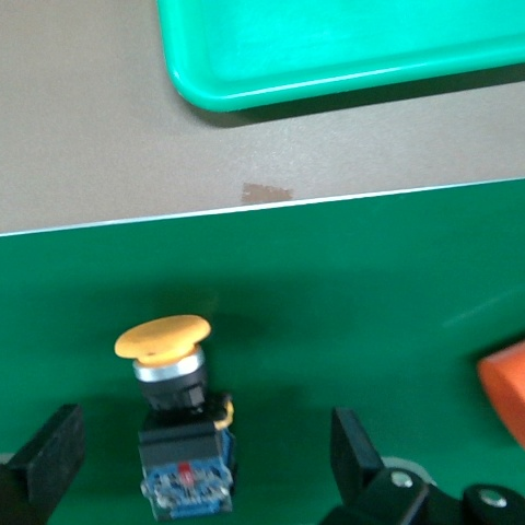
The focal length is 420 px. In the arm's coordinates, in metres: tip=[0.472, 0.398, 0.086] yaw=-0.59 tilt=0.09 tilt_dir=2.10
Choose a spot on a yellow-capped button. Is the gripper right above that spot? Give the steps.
Yellow-capped button: at (178, 432)
Going straight down, the gripper lands at: (211, 417)
Gap right in the picture ~ -0.012 m
Gap up in the picture ~ -0.004 m
Picture right, in the arm's axes = (cos(yaw), sin(yaw)) = (cos(-0.59), sin(-0.59)) = (0.831, -0.556)
Picture up, in the arm's axes = (-sin(yaw), cos(yaw)) = (0.556, 0.831)
Move = gap right * picture right + gap up * picture up = -0.012 * (0.831, -0.556) + (-0.004) * (0.556, 0.831) = (-0.012, 0.003) m
New position = tip + move = (0.472, 0.398) + (-0.012, 0.003) = (0.460, 0.401) m
Distance to move = sqrt((-0.012)**2 + 0.003**2) = 0.012 m
Lined up (within 0.02 m)? 0.012 < 0.02, so yes
